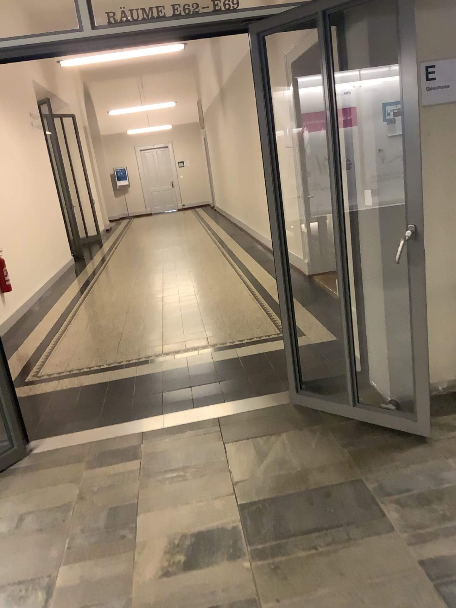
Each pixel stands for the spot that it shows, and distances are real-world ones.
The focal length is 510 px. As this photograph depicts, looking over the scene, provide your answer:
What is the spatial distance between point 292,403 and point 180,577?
1.33 m

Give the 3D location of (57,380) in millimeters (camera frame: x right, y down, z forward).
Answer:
(-1312, 639, 3912)

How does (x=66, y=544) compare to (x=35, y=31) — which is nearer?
(x=66, y=544)

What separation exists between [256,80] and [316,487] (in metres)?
2.02

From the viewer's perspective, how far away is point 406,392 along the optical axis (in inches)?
106

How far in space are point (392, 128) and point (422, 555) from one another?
194 cm

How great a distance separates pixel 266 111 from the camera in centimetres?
266

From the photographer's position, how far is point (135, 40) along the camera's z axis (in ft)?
8.44

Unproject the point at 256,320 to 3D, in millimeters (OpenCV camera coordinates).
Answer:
(272, 214, 4652)

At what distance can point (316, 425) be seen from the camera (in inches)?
111

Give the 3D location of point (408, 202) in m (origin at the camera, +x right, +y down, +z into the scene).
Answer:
(0.81, -0.42, 2.25)

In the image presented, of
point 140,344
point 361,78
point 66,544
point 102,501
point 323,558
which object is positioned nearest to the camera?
point 323,558

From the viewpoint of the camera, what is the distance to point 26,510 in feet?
7.95

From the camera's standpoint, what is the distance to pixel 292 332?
3.15 meters

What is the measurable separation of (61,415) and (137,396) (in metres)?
0.51

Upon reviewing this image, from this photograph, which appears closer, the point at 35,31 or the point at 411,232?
the point at 411,232

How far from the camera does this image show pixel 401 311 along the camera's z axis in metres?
2.68

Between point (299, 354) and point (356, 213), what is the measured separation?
1.30 m

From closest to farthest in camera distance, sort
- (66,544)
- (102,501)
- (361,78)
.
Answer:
(66,544) → (102,501) → (361,78)

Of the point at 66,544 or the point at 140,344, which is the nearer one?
the point at 66,544

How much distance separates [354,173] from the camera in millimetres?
2697

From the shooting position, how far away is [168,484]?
2.46m

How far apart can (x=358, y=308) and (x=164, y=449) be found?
141 centimetres
